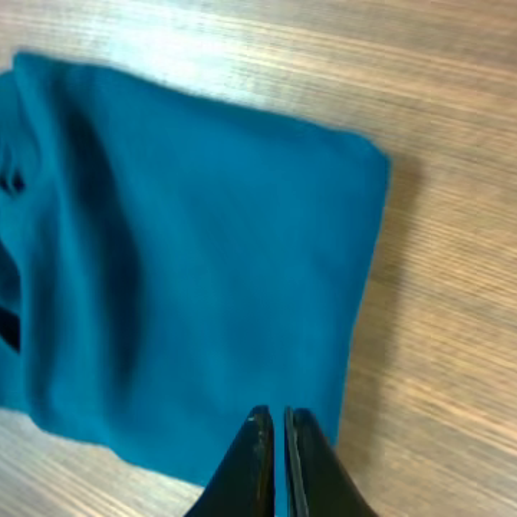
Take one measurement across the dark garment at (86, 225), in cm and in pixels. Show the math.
Physical size ≈ 21.0 cm
Opposite edges: (44, 428), (118, 72)
Size in the image = √((118 − 44)² + (428 − 72)²) = 364 px
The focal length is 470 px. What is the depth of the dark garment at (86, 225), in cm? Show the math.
Distance = focal length × physical size / size in the image = 470 × 21.0 / 364 = 27.1 cm
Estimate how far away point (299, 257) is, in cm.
22.2
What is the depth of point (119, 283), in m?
0.254
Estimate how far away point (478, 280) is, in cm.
20.0
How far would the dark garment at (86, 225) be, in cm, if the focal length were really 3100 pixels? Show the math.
Distance = focal length × physical size / size in the image = 3100 × 21.0 / 364 = 178.8 cm
